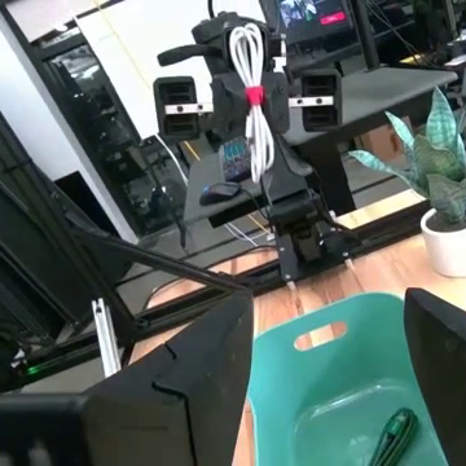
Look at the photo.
[request] In the image seen by the wrist camera, must the arm shift upward or downward to aim at the bin near column 324, row 387?
(A) down
(B) up
[reply] (A) down
